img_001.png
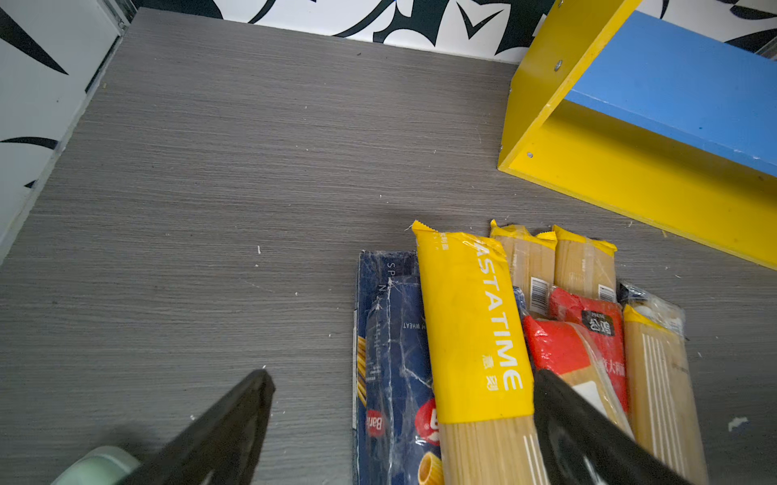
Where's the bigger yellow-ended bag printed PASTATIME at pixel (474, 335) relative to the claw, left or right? right
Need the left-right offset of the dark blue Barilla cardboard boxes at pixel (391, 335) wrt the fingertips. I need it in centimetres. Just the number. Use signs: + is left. 0.4
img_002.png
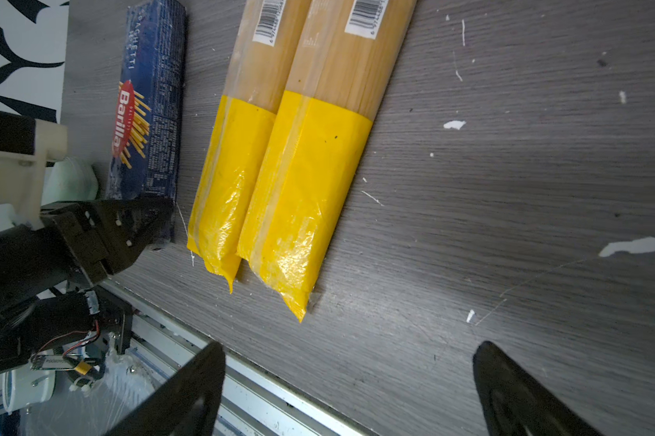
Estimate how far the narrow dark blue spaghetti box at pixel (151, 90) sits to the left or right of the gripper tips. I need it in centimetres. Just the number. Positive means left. 22.1
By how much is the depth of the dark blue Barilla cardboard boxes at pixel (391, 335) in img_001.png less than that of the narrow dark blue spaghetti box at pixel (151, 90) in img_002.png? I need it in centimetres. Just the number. 7.8
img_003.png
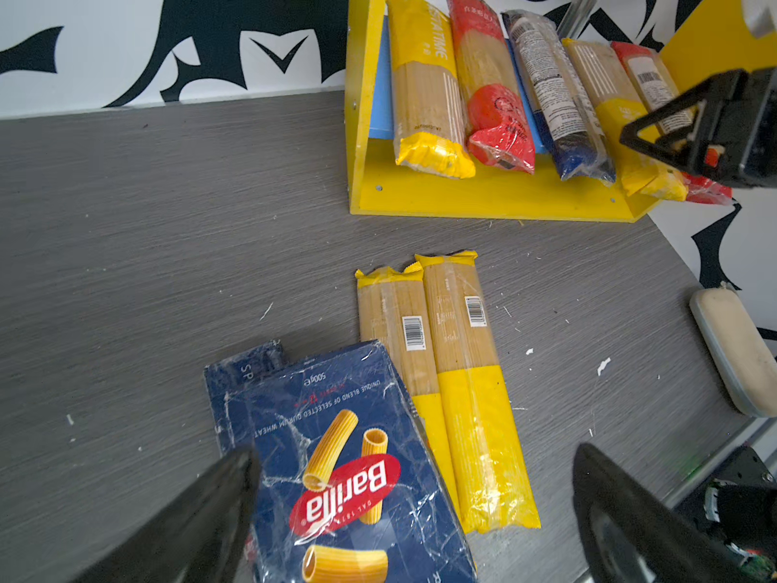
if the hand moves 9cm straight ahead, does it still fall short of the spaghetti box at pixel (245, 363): yes
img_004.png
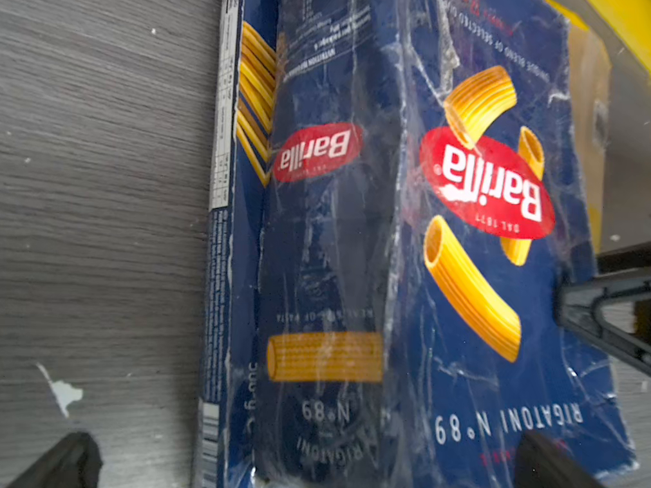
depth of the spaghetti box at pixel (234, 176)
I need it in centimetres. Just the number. 17.0
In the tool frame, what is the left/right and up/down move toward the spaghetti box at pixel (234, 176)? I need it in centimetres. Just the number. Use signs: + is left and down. 2.4, -2.3
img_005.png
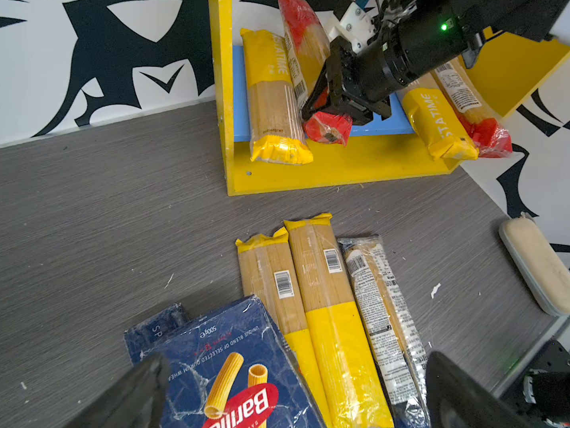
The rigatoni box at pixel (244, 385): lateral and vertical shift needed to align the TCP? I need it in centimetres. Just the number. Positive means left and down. 5.0, 19.4
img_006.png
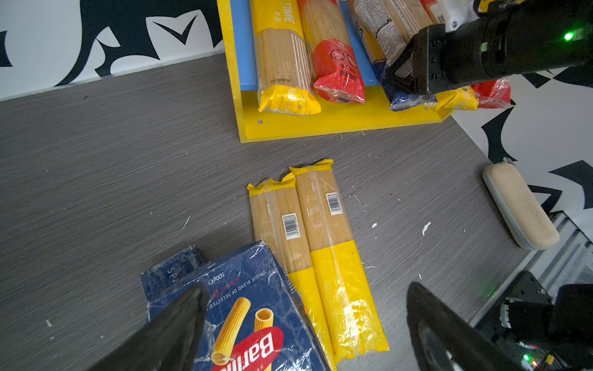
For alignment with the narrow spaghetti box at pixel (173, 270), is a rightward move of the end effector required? no
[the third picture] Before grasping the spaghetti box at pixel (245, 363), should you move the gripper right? no
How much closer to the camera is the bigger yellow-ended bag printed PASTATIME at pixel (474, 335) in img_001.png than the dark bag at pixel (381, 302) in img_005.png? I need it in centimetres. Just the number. 20.9
